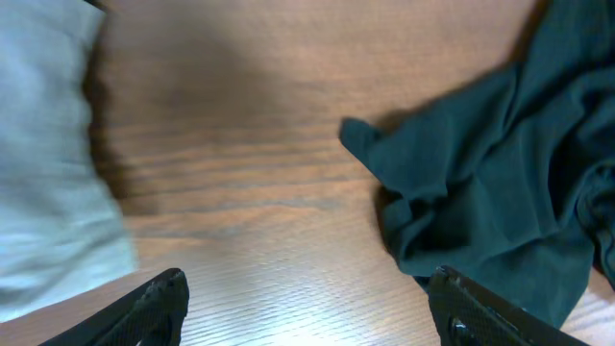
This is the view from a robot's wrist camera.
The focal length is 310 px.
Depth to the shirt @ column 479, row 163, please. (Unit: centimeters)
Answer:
27.3
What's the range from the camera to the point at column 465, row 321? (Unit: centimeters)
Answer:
7.4
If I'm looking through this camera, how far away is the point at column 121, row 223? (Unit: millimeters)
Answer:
166
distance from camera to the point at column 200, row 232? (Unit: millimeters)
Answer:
225
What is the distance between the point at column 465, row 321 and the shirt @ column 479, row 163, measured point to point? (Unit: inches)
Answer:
9.2
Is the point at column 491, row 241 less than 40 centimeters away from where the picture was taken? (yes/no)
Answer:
yes
